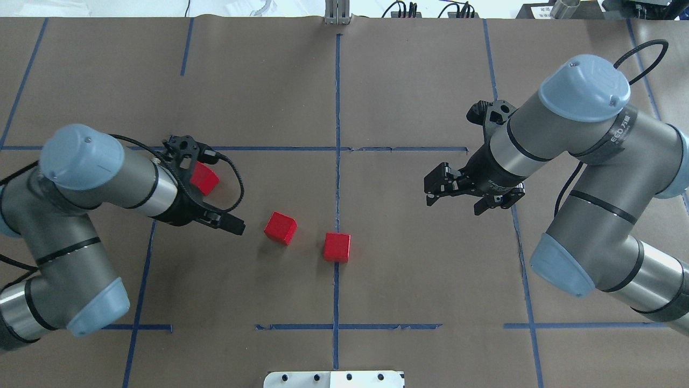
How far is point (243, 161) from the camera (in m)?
0.88
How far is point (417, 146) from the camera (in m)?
0.90
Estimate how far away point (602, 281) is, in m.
0.43
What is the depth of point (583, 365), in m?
0.74
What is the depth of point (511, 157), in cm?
48.2
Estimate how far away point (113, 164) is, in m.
0.45
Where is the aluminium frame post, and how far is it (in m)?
(336, 12), 0.992 m
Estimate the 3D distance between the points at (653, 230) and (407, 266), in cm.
55.4
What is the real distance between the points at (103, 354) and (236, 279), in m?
0.28
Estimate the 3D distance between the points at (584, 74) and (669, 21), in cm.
99.8
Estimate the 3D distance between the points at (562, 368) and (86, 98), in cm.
123.0
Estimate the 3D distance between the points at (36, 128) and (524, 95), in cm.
119.9
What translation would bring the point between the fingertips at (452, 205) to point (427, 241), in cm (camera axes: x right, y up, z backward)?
-1.1, -8.3, -15.2
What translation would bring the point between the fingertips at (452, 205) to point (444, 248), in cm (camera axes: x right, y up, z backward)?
2.6, -9.7, -14.9
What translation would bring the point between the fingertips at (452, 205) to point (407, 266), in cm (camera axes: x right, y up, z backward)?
-5.9, -13.3, -13.0
